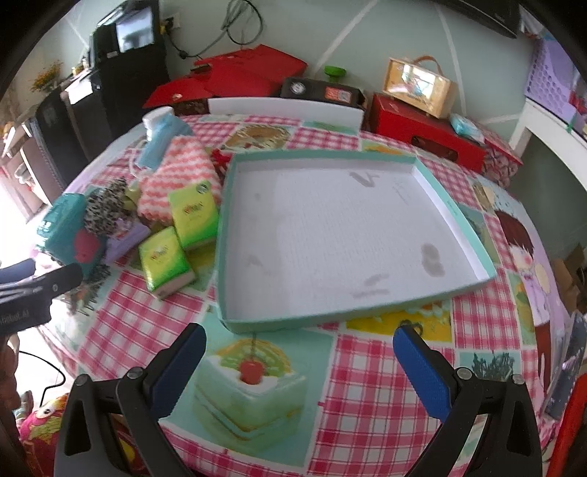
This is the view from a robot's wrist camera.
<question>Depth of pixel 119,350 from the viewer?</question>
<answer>Its depth is about 154 mm.</answer>
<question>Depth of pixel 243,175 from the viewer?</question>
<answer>Its depth is about 296 mm.</answer>
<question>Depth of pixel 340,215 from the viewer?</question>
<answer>Its depth is about 260 mm.</answer>
